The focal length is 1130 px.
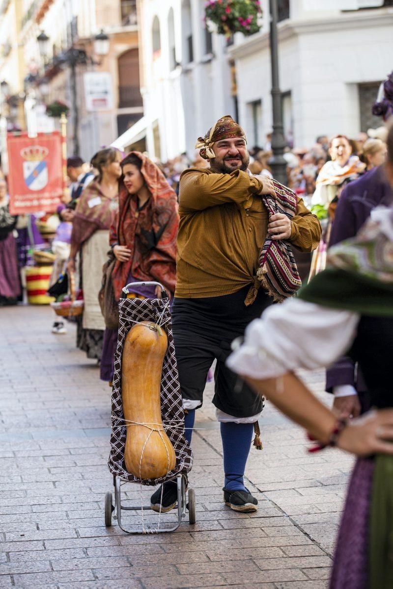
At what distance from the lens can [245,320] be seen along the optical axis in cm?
552

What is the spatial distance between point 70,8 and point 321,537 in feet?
185

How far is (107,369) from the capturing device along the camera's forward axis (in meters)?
8.63

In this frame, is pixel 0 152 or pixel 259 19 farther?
pixel 0 152

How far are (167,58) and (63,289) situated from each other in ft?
88.7

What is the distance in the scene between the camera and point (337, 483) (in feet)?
19.6

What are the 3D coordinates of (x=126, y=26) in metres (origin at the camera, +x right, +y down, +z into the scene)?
(-3.19, -12.34, 51.78)

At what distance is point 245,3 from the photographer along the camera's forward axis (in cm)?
1952

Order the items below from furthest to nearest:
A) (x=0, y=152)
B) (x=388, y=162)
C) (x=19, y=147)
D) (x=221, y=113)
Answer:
(x=0, y=152)
(x=221, y=113)
(x=19, y=147)
(x=388, y=162)

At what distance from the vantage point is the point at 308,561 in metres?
4.69

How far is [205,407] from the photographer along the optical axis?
28.4 feet

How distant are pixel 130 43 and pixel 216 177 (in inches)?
1885

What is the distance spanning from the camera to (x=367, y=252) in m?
2.45

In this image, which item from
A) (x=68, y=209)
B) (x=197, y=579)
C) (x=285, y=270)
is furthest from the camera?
(x=68, y=209)

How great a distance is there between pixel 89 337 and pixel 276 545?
576cm

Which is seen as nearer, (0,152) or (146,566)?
(146,566)

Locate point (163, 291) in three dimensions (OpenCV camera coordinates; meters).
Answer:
(-0.16, -0.02, 5.50)

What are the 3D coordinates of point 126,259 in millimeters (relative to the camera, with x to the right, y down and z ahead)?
(-478, -238, 7691)

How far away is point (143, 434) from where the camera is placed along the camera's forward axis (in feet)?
16.8

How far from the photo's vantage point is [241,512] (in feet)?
18.0

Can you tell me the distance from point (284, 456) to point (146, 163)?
2.09m

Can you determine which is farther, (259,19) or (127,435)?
(259,19)

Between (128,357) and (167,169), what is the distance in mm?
17980
